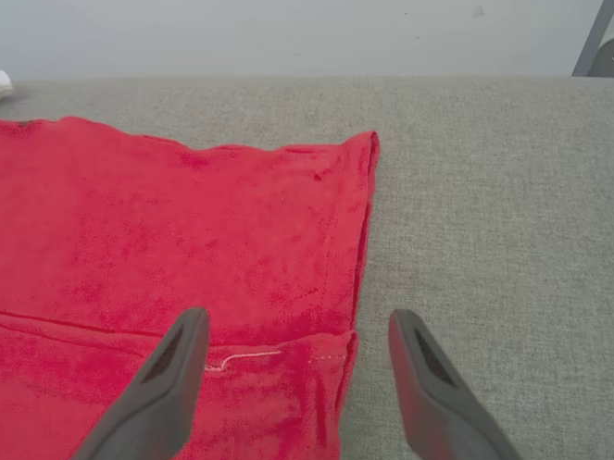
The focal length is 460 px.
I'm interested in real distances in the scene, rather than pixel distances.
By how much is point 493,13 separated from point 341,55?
0.474 ft

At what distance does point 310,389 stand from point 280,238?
79 millimetres

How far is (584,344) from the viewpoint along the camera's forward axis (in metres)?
0.19

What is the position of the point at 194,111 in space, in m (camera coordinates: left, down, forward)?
(0.077, -0.080, 0.309)

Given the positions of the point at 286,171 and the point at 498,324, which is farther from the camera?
the point at 286,171

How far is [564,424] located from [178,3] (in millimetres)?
457

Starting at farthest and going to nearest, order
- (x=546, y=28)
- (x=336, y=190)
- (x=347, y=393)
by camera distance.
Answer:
(x=546, y=28) → (x=336, y=190) → (x=347, y=393)

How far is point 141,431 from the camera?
70 mm

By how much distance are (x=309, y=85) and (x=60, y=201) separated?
0.587 feet

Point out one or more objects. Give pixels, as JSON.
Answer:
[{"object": "slanted metal strut", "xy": [613, 2]}]

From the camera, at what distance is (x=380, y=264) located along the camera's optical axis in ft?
0.72

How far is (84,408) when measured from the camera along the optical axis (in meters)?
0.18

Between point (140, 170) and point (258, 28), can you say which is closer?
point (140, 170)

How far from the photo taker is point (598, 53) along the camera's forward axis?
45.2 cm

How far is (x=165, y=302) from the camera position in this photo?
214 mm

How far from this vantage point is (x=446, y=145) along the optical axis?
270mm

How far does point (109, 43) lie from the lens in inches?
19.05

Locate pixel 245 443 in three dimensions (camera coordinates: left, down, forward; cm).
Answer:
(2.4, 8.4, 17.3)
